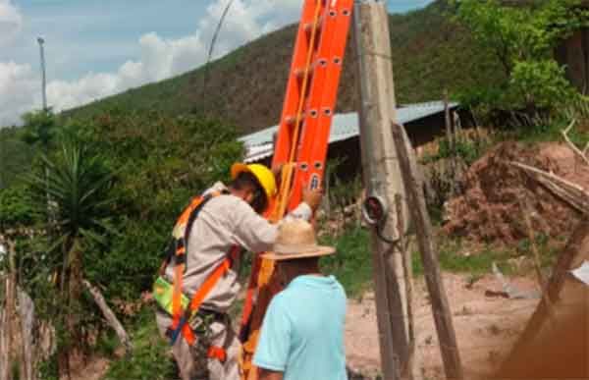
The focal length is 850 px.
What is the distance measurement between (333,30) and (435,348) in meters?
3.43

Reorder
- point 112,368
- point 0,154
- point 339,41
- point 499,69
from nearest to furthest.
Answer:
point 339,41 < point 112,368 < point 0,154 < point 499,69

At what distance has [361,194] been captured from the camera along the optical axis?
50.2ft

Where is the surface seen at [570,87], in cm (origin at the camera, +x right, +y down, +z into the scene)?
(495, -183, 1520)

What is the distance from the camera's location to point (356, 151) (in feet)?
64.1

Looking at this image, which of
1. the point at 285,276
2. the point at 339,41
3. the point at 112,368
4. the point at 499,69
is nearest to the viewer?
the point at 285,276

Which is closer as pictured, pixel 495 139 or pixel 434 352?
pixel 434 352

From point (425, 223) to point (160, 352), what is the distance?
4.64 meters

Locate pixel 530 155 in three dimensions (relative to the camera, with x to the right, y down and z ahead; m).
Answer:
(2.92, -0.43, 10.50)

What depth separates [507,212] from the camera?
11.2 m

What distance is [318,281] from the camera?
130 inches

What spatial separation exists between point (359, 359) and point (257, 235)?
3.31m

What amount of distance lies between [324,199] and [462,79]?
750 inches

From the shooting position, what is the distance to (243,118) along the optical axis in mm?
43375

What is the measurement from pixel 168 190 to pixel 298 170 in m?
7.34

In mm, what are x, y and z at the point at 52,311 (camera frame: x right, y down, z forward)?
(-2610, 1313, 9148)

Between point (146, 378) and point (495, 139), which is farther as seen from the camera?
point (495, 139)

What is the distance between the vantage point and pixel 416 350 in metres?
4.32

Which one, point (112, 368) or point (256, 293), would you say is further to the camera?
point (112, 368)

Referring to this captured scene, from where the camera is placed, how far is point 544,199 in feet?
19.9

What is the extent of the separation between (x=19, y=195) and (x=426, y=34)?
32978 mm

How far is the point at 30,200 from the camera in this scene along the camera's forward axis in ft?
33.6

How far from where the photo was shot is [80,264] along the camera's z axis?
9.88 meters
